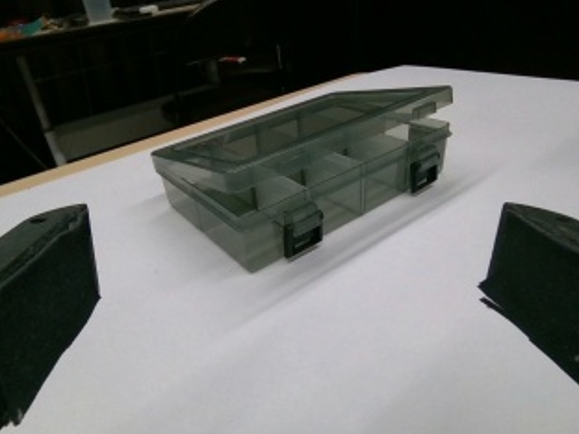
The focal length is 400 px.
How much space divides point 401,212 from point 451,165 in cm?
9.0

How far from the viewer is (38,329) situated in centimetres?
6.7

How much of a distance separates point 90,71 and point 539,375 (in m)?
1.947

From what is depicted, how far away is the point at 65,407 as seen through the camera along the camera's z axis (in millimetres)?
175

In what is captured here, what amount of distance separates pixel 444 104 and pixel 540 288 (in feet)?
0.831

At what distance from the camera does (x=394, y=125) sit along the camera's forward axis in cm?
27.7

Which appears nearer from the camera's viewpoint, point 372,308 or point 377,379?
point 377,379

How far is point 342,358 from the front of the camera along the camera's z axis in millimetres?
189

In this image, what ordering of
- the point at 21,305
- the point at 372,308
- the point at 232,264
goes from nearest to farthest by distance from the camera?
the point at 21,305 < the point at 372,308 < the point at 232,264

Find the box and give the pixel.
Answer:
(307,177)

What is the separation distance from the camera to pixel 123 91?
181.2cm

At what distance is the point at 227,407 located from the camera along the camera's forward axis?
17.1cm

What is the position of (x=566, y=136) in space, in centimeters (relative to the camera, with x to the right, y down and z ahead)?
(25.4, -7.4, 38.4)

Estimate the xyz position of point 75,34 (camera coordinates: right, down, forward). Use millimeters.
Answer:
(-543, -463, 979)

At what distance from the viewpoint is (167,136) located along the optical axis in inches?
21.73

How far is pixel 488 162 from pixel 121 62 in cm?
180.1

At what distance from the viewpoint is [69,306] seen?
76 mm

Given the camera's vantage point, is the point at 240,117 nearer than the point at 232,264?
No
